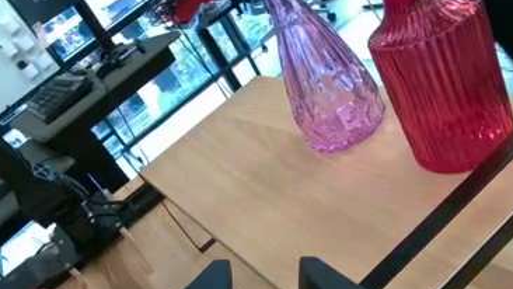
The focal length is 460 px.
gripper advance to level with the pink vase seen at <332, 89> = 24.9 centimeters.
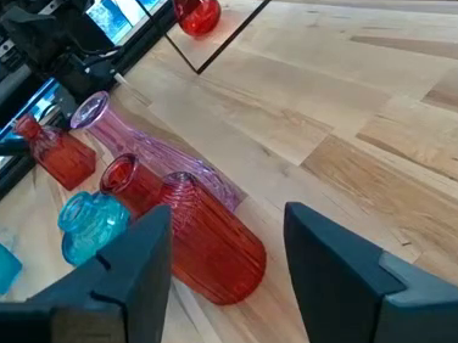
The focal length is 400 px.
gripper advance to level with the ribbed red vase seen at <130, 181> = 12.2 centimeters.
